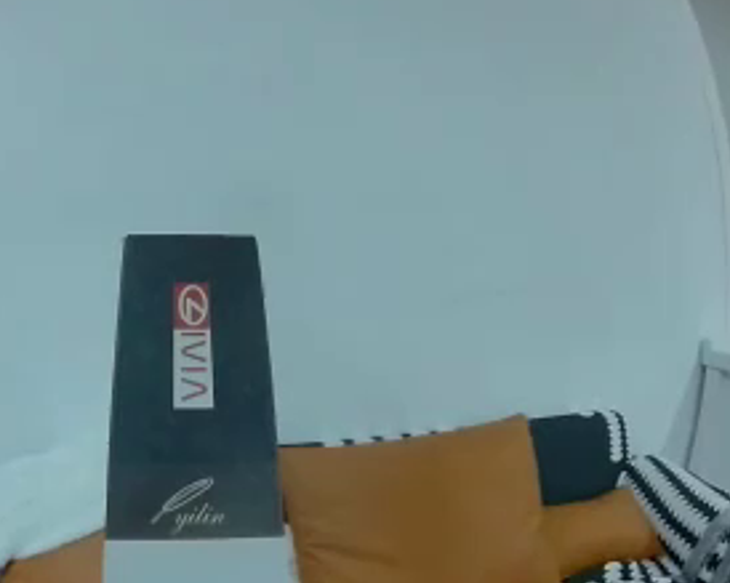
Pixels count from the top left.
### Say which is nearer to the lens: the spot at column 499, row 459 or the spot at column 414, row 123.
spot at column 499, row 459

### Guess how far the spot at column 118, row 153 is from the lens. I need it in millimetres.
740

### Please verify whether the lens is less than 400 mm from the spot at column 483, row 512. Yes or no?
No

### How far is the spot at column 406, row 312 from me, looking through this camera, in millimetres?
913

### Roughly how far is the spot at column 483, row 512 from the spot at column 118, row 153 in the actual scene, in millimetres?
991

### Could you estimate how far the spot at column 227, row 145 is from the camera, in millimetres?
810

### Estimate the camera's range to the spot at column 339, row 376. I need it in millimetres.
869

